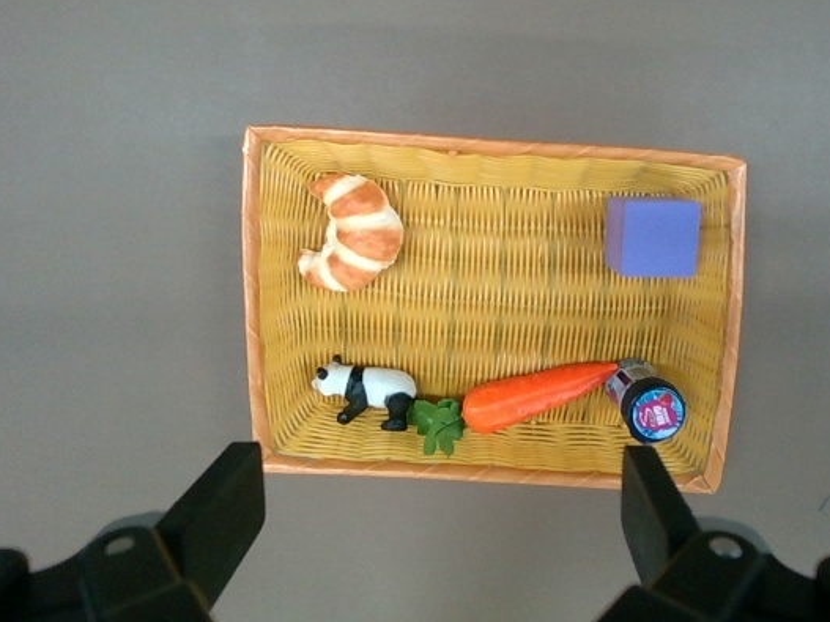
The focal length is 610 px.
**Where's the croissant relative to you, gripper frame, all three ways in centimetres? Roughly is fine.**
left by 9 centimeters, up by 4 centimeters, forward by 33 centimeters

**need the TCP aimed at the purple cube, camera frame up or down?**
up

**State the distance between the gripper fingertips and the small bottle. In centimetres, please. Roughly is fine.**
approximately 35 centimeters

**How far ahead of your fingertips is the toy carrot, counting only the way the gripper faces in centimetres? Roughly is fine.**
approximately 36 centimeters

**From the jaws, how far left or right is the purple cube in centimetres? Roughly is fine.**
right by 15 centimeters

